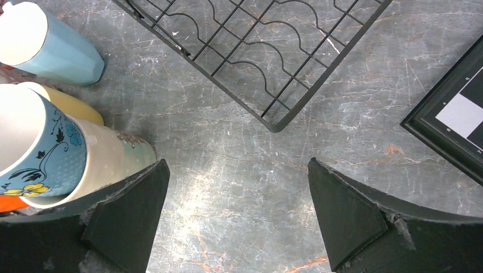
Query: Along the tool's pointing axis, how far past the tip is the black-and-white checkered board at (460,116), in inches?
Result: 4.0 in
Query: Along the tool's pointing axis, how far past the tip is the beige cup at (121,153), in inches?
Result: 3.2 in
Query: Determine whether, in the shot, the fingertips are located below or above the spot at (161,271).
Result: Above
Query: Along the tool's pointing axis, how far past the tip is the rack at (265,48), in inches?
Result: 9.4 in
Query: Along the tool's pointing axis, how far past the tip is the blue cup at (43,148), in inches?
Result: 1.0 in
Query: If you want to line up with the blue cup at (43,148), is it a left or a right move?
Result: Left
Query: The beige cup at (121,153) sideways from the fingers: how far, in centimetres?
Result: Left by 13.4 cm
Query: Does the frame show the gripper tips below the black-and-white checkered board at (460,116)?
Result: Yes
